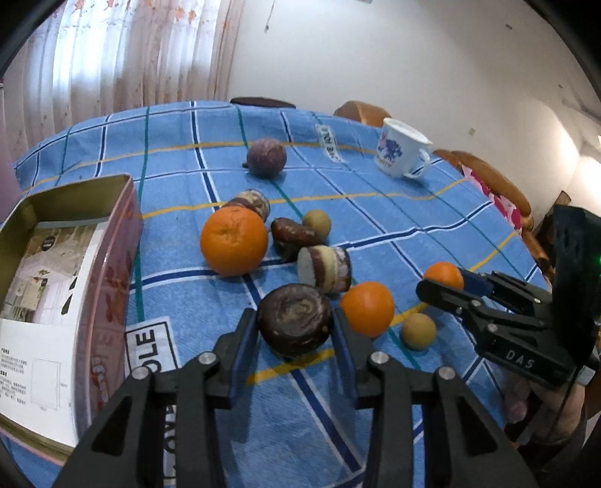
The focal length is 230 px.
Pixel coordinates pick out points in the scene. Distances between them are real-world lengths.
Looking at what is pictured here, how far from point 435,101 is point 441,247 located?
2.739m

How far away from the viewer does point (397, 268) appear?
7.83 inches

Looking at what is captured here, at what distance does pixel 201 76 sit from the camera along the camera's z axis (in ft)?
4.464

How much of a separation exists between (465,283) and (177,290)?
0.740ft

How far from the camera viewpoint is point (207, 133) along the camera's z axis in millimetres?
298

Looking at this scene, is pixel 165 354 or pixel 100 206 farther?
pixel 100 206

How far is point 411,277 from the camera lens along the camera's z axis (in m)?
0.195

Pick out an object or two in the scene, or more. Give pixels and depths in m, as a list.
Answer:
- pink tin box (109,263): 0.099 m
- purple passion fruit (266,157): 0.242 m
- dark brown round fruit (294,318): 0.107 m
- tan longan (418,330): 0.134 m

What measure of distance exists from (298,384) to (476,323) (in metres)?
0.113

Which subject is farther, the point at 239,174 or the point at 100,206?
the point at 239,174

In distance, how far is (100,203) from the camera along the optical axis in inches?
5.82

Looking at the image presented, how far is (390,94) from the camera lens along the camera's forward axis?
184.9cm

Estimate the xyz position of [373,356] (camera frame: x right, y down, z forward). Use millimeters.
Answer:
(30, 37, 77)

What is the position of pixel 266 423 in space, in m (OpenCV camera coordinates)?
(-0.013, 0.083, 0.092)

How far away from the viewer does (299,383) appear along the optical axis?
0.112m

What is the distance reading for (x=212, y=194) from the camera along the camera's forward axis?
0.714 feet

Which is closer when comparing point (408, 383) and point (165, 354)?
point (408, 383)

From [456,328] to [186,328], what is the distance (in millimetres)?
213
